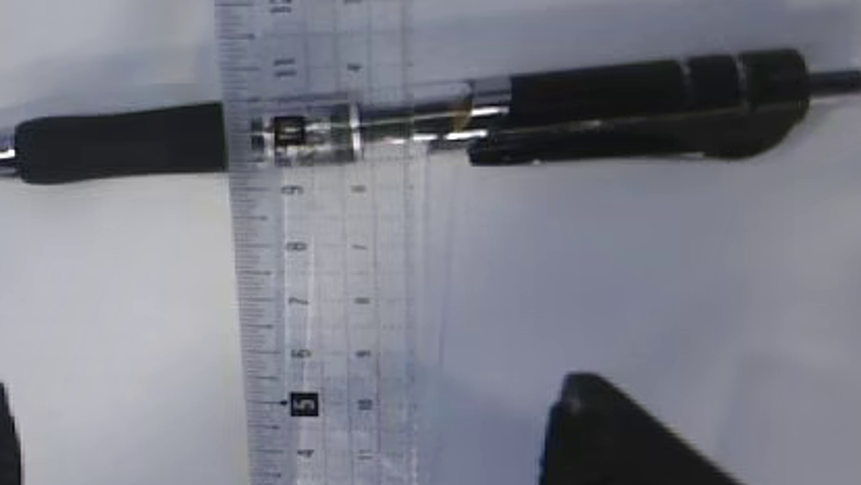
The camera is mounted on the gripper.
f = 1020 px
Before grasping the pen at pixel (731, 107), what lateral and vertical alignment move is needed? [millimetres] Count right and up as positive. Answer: +69, +21
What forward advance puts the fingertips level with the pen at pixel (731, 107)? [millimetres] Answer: 44
